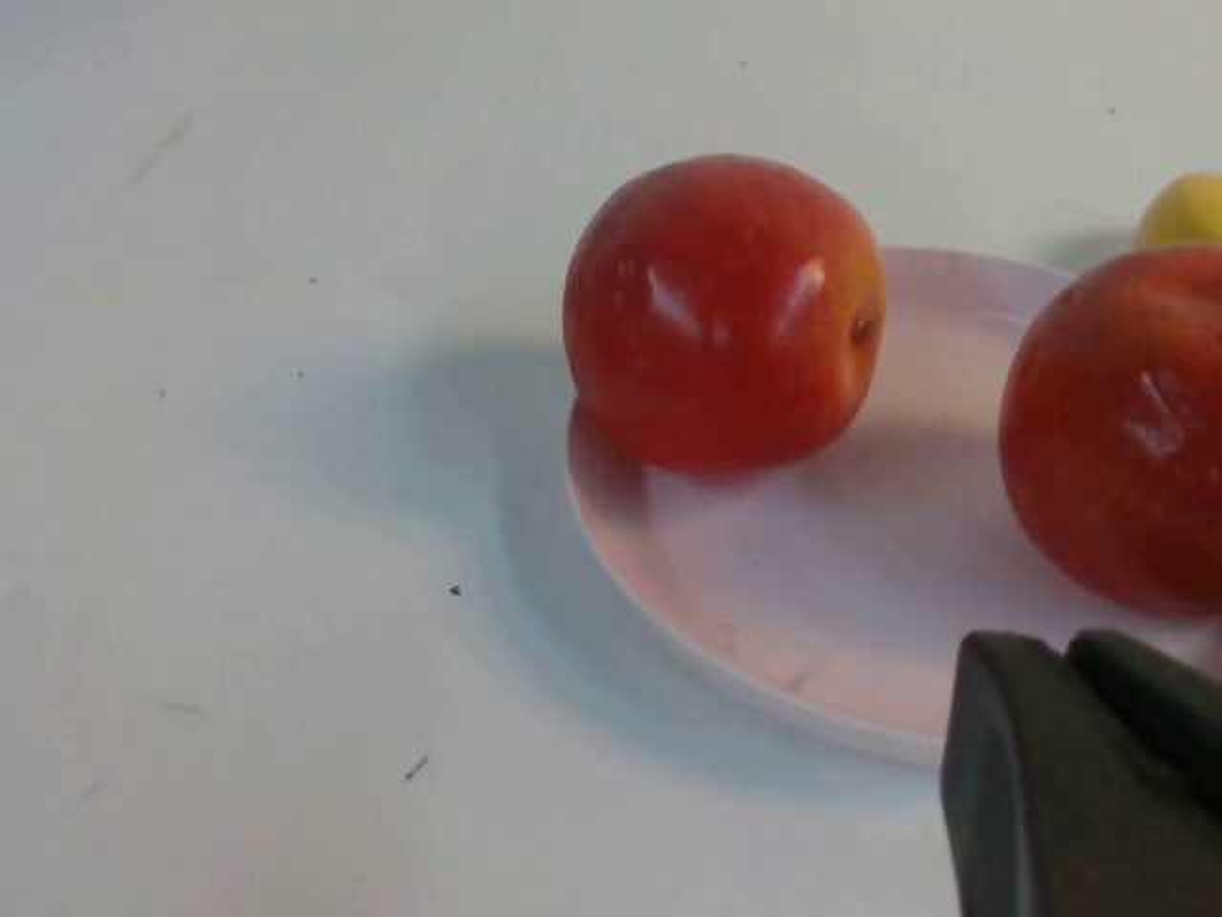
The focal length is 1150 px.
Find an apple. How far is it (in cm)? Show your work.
Position in the image: (1114, 386)
Opposite edges: (1111, 260), (1111, 597)
Span in the image = 597 - 260 = 337 px
Actual span ≈ 7.3 cm
Distance = focal length · actual span / span in the image = 1150 · 7.3 / 337 = 24.9 cm
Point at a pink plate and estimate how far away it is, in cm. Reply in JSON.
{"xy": [821, 583], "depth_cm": 27.6}
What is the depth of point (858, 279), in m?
0.267
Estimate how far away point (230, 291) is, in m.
0.378
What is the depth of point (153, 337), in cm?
35.9
